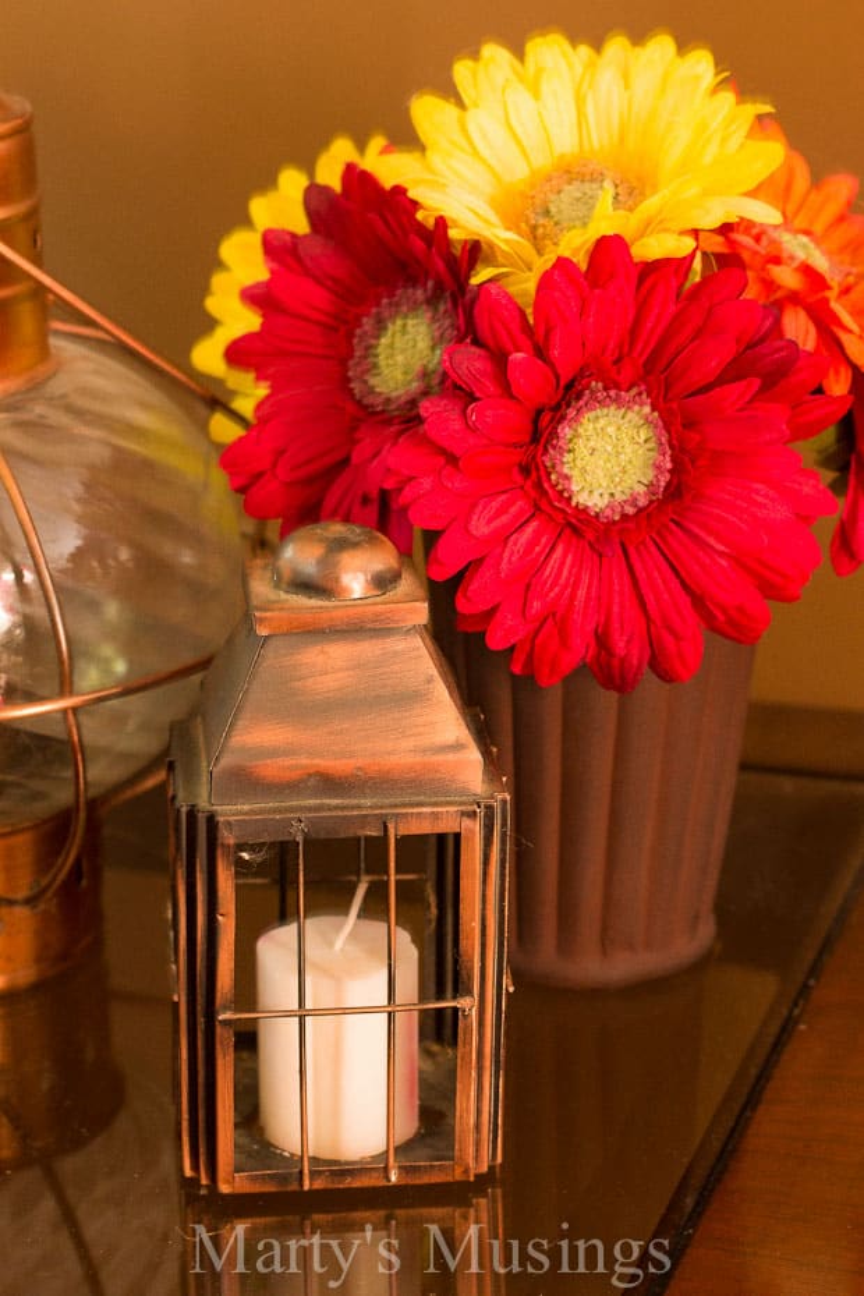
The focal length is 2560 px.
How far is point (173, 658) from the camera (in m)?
0.693
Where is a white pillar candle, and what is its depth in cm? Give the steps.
Pixel: (335, 1038)
Edges: (335, 919), (337, 1158)
Size in pixels = √((337 − 335)² + (1158 − 919)²) = 239 px
Real size ≈ 5.7 cm
Depth = focal length × real size ÷ size in pixels = 2560 × 5.7 ÷ 239 = 61.1 cm
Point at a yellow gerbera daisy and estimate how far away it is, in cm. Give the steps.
Pixel: (583, 153)
Edges: (385, 165), (781, 148)
Size in pixels = √((781 − 385)² + (165 − 148)²) = 396 px
Real size ≈ 9.9 cm
Depth = focal length × real size ÷ size in pixels = 2560 × 9.9 ÷ 396 = 64.0 cm
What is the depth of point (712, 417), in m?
0.605
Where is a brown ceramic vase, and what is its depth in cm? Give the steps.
Pixel: (612, 810)
Edges: (587, 670), (629, 983)
Size in pixels = √((629 − 587)² + (983 − 670)²) = 316 px
Real size ≈ 8.3 cm
Depth = focal length × real size ÷ size in pixels = 2560 × 8.3 ÷ 316 = 67.2 cm
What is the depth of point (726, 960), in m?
0.715
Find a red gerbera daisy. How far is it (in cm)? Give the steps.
Pixel: (620, 467)
Edges: (512, 664), (733, 271)
Size in pixels = √((733 − 512)² + (664 − 271)²) = 451 px
Real size ≈ 10.7 cm
Depth = focal length × real size ÷ size in pixels = 2560 × 10.7 ÷ 451 = 60.7 cm
